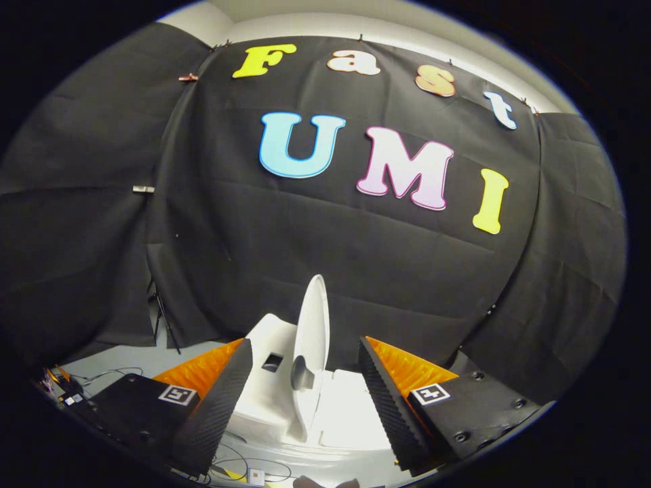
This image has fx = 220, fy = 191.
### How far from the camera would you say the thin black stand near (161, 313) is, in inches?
About 37.8 in.

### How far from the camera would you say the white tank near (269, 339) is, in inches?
About 21.1 in.

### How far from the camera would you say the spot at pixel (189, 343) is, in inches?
About 39.7 in.

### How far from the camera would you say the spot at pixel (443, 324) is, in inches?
About 36.7 in.

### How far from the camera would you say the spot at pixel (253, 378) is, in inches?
About 14.9 in.

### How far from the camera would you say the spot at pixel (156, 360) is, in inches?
About 30.7 in.

